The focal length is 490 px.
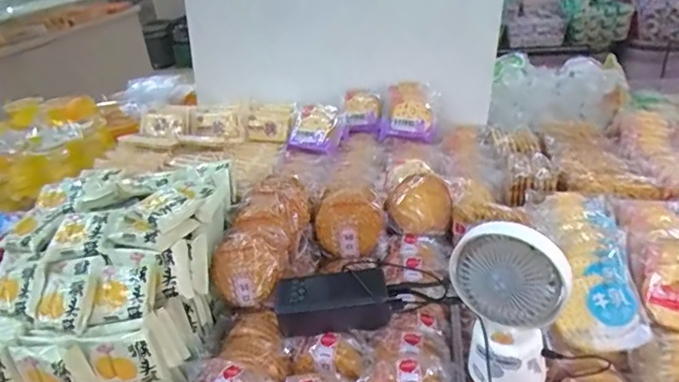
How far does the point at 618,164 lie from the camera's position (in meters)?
0.746

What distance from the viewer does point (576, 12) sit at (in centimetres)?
230.6

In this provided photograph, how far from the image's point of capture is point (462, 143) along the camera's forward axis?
0.878 meters

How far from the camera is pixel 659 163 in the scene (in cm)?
73.3

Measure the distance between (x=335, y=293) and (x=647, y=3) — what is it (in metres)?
2.380

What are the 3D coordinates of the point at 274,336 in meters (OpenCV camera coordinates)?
(-0.077, 0.173, 0.587)

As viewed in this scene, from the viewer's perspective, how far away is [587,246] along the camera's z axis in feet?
1.937

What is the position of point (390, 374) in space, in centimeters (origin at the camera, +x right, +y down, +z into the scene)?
(5.3, 19.4, 52.2)

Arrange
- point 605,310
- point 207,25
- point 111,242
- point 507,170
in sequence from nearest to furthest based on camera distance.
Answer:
point 605,310 < point 111,242 < point 507,170 < point 207,25

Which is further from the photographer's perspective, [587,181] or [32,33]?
[32,33]

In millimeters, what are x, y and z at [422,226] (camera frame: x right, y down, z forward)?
(119, 51, 711)

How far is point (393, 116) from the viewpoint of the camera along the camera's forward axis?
87.6 centimetres

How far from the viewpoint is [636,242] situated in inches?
23.03

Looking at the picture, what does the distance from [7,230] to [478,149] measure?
0.726 m

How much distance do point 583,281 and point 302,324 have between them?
0.322 m

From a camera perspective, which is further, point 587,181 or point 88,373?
point 587,181

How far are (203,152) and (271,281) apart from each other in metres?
0.364

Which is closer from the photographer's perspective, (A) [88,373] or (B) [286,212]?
(A) [88,373]

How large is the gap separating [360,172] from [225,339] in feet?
1.114

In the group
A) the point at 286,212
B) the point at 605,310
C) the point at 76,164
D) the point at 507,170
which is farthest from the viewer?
the point at 76,164

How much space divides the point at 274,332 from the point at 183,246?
0.149 metres

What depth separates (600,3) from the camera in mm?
2295

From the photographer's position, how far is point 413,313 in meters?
0.599
